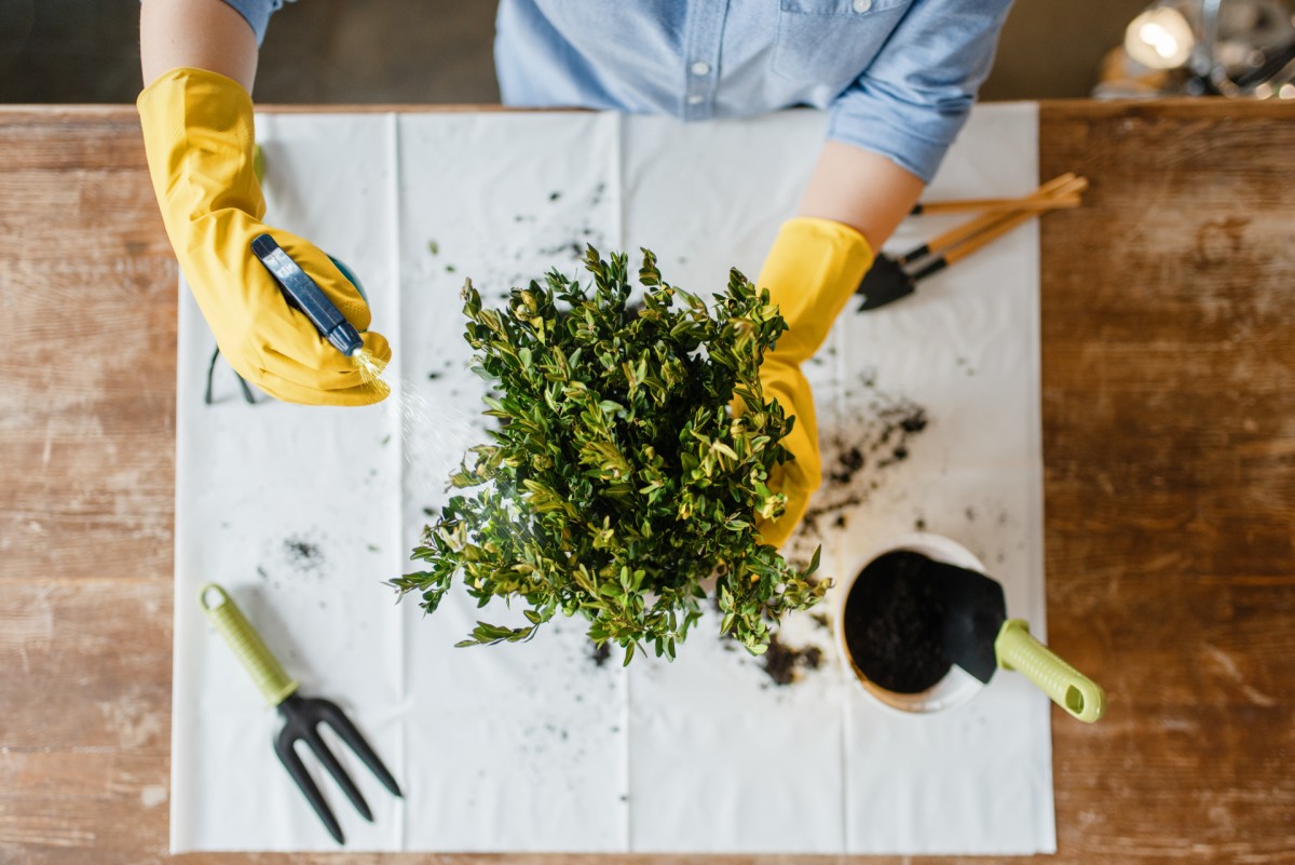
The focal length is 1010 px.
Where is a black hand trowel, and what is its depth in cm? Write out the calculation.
Position in the image: (1005, 642)
Opposite edges: (927, 571), (1099, 717)
Apparent size = √((1099 - 927)² + (717 - 571)²) = 226 px
True size ≈ 17.3 cm
Distance = focal length · true size / apparent size = 1010 · 17.3 / 226 = 77.3 cm
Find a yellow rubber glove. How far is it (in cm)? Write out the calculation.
Position in the image: (222, 245)
Opposite edges: (158, 79), (326, 403)
Apparent size = √((326 - 158)² + (403 - 79)²) = 365 px
True size ≈ 25.7 cm
Distance = focal length · true size / apparent size = 1010 · 25.7 / 365 = 71.1 cm
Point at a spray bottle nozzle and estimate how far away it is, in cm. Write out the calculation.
Position in the image: (307, 295)
Opposite edges: (255, 238), (356, 351)
Apparent size = √((356 - 255)² + (351 - 238)²) = 152 px
True size ≈ 10.0 cm
Distance = focal length · true size / apparent size = 1010 · 10.0 / 152 = 66.4 cm
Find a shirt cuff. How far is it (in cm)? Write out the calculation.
Position in the image: (896, 127)
Opposite edges: (829, 112), (953, 138)
Apparent size = √((953 - 829)² + (138 - 112)²) = 127 px
True size ≈ 9.7 cm
Distance = focal length · true size / apparent size = 1010 · 9.7 / 127 = 77.1 cm
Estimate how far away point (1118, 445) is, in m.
0.887
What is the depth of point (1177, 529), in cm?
88.7
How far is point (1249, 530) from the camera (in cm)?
88.9
